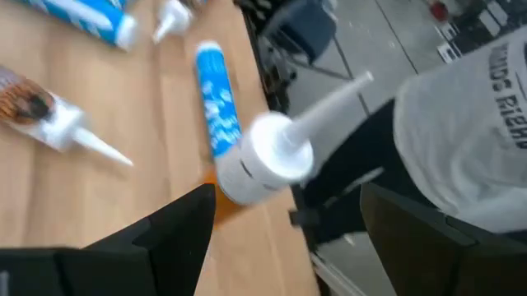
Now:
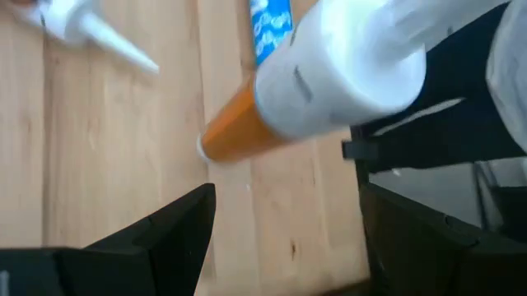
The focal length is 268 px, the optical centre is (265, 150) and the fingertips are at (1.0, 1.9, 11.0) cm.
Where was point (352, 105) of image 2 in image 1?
[273, 178]
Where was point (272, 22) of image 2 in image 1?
[222, 123]
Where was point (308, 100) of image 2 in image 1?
[249, 178]
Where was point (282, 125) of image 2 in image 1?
[237, 195]
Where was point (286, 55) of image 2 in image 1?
[235, 153]
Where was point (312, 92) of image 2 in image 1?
[251, 173]
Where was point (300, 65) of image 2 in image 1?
[244, 159]
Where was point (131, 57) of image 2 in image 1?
[111, 156]
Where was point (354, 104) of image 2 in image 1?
[274, 178]
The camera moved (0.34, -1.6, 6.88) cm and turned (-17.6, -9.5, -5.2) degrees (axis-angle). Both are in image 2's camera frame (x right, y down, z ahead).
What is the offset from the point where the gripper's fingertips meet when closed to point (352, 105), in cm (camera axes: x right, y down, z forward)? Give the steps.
Same point in image 1: (273, 178)
Lens distortion: small
Corrected for the turn = (273, 178) rotated by (17.6, 9.5, 5.2) degrees = (320, 97)
Disparity in x = 320 − 352 = -32 px
Pixels from centre = 320 − 265 = 55 px
Depth = (focal length × move right − pixels from centre × move ahead) ÷ disparity = (268 × 0.34 − 55 × 6.88) ÷ (-32) = (91.12 − 378.4) ÷ (-32) = -287.28 ÷ (-32) = 9.0 cm
Right of the camera = (x − centre x) × depth ÷ focal length = (352 − 265) × 9.0 ÷ 268 = 2.9 cm
Down from the camera = (y − centre y) × depth ÷ focal length = (105 − 150) × 9.0 ÷ 268 = -1.5 cm
Offset = (right, down, depth) − fingertips = (2.9, -1.5, 9.0) − (1.0, 1.9, 11.0) = (1.9, -3.4, -2.0) cm
Between the fingers? no
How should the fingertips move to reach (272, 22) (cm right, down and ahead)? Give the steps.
Same point in image 1: (222, 123)
Lens distortion: small, but the parallax is too slight for a reliable depth
Depth ≈ 28.4 cm
Right of the camera = (x − centre x) × depth ÷ focal length = (272 − 265) × 28.4 ÷ 268 = 0.7 cm
Down from the camera = (y − centre y) × depth ÷ focal length = (22 − 150) × 28.4 ÷ 268 = -13.6 cm
Offset = (right, down, depth) − fingertips = (0.7, -13.6, 28.4) − (1.0, 1.9, 11.0) = (-0.3, -15.5, 17.4) cm
Between the fingers? no
